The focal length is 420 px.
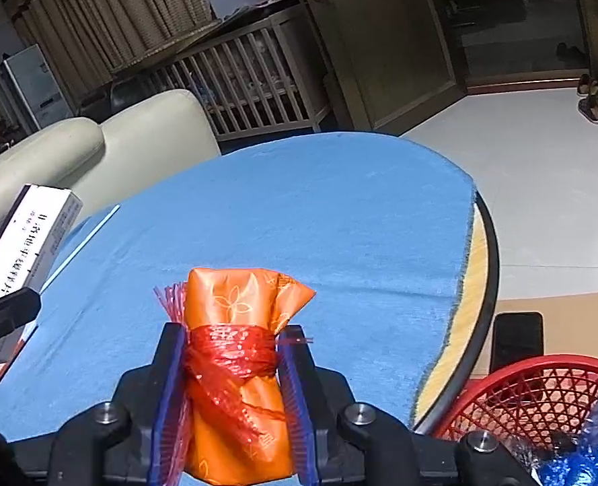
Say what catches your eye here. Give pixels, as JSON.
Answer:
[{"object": "red mesh basket", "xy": [557, 374]}]

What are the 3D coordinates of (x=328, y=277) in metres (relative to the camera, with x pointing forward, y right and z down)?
(0.476, 0.034, 0.040)

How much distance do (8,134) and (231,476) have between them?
15.909 ft

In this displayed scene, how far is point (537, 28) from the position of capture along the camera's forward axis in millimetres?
2048

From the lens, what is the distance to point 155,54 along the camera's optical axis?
2.310 m

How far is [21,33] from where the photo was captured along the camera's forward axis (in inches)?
137.66

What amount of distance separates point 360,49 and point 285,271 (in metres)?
1.732

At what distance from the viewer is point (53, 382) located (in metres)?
0.461

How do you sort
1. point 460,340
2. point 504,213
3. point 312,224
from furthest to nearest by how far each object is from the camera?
1. point 504,213
2. point 312,224
3. point 460,340

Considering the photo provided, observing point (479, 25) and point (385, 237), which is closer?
point (385, 237)

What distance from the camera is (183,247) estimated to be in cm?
66.1

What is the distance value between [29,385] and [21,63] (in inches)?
176.60

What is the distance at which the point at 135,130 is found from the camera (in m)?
0.983

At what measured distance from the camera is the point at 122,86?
295.4 cm

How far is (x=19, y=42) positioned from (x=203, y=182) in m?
4.495

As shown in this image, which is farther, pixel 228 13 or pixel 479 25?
pixel 228 13

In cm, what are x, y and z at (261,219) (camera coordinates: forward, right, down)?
(64.9, -5.9, -3.7)

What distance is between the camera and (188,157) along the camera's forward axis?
110.6 centimetres
